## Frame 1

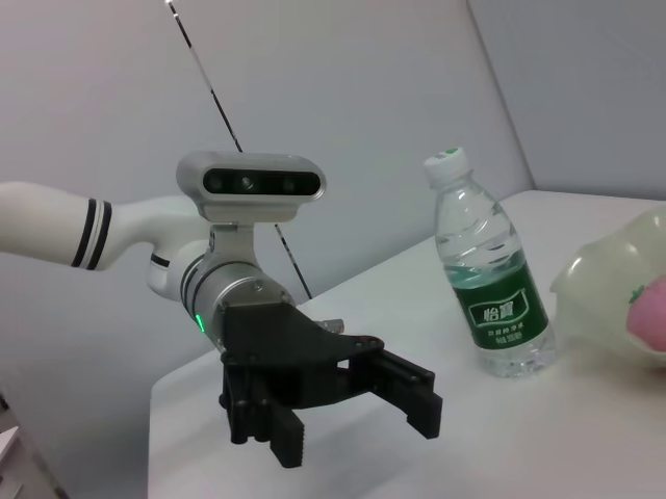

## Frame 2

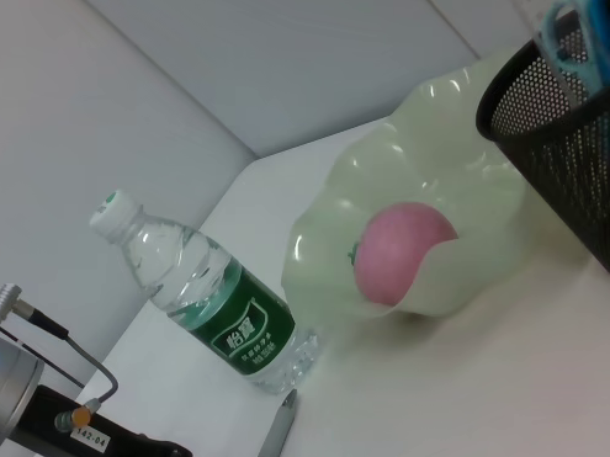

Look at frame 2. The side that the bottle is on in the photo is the left.
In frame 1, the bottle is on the right.
